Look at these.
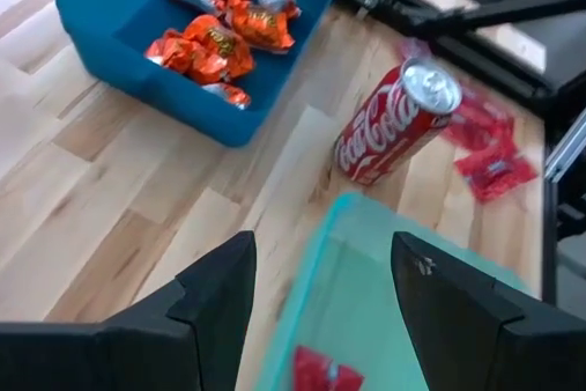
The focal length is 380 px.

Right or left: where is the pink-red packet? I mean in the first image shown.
right

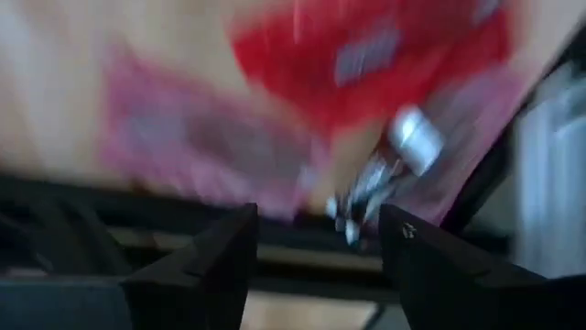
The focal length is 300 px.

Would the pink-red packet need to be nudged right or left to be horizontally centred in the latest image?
right

